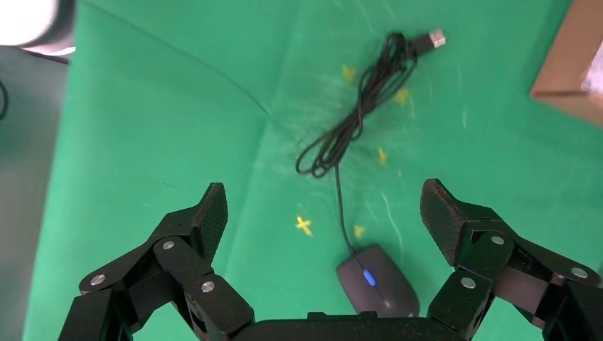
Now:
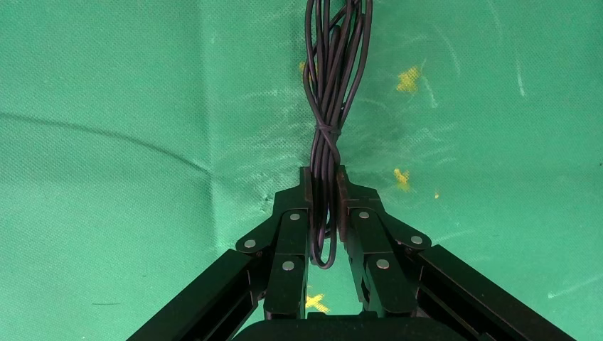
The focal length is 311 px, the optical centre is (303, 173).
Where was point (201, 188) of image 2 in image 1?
[260, 122]
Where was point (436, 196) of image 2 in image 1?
[400, 174]
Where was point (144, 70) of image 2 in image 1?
[252, 40]
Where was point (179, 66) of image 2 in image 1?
[274, 44]
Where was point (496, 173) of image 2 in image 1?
[439, 170]
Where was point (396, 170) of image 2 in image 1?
[380, 149]
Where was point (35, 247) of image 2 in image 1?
[139, 128]
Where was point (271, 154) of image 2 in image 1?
[310, 115]
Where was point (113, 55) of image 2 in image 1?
[238, 25]
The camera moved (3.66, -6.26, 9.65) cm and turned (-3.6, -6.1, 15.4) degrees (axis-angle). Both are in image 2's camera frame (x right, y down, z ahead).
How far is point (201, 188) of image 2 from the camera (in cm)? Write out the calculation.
Same point in image 1: (260, 122)
Lens distortion: small
Corrected for the turn = (260, 122) rotated by (3.6, 6.1, -15.4) degrees = (278, 112)
Disparity in x = 278 - 201 = 77 px
Pixels from centre = 278 - 303 = -25 px
Depth = (focal length * move right - pixels from centre * move ahead) / disparity = (311 * 3.66 - (-25) * 9.65) / 77 = (1138.26 - (-241.25)) / 77 = 1379.51 / 77 = 17.9 cm
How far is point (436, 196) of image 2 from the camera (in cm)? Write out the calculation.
Same point in image 1: (400, 174)
Lens distortion: small
Corrected for the turn = (400, 174) rotated by (3.6, 6.1, -15.4) degrees = (432, 123)
Disparity in y = 123 - 196 = -73 px
Pixels from centre = 123 - 173 = -50 px
Depth = (focal length * move down - pixels from centre * move ahead) / disparity = (311 * (-6.26) - (-50) * 9.65) / (-73) = (-1946.86 - (-482.5)) / (-73) = -1464.36 / (-73) = 20.1 cm
